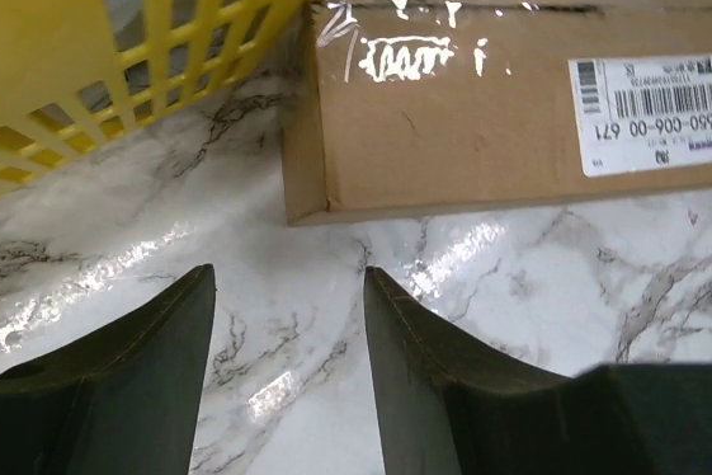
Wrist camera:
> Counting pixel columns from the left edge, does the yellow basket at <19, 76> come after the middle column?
no
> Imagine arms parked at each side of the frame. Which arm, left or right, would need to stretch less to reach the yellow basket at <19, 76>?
left
